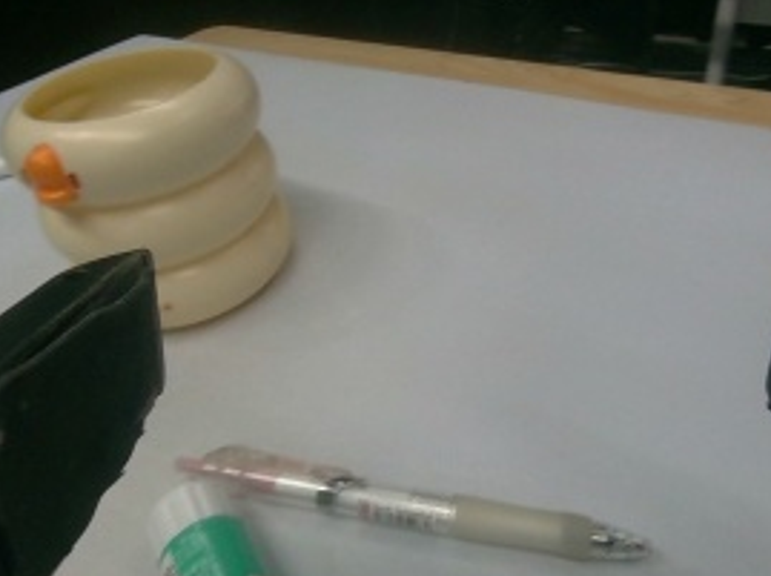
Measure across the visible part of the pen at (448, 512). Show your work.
Physical size ≈ 15.2 cm
Edge pixels: (179, 458), (645, 552)
Size in the image = √((645 - 179)² + (552 - 458)²) = 475 px
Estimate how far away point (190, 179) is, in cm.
23.6
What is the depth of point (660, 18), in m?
1.803
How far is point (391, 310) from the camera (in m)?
0.269
